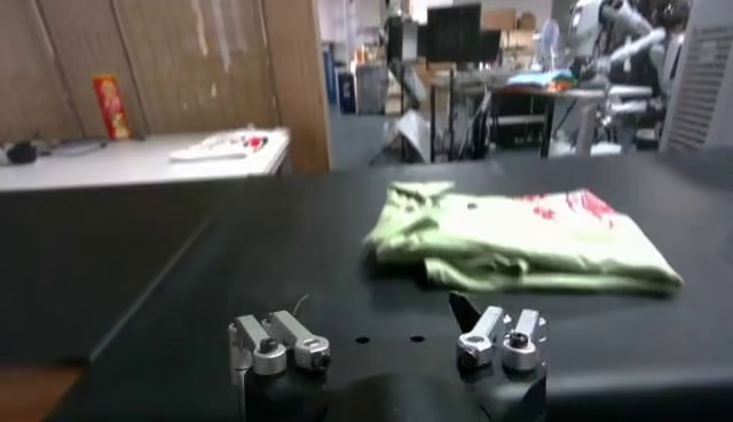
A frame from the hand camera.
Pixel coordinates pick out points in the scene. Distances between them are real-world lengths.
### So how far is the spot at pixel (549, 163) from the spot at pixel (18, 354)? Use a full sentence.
As the crow flies, the spot at pixel (549, 163) to the spot at pixel (18, 354) is 81.7cm.

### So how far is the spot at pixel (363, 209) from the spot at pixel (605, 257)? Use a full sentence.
As the crow flies, the spot at pixel (363, 209) to the spot at pixel (605, 257) is 32.8cm.

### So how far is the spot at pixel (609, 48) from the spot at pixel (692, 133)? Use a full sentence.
As the crow flies, the spot at pixel (609, 48) to the spot at pixel (692, 133) is 166.2cm.

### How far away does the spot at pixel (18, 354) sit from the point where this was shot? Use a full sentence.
In camera coordinates, the spot at pixel (18, 354) has a depth of 31.9cm.

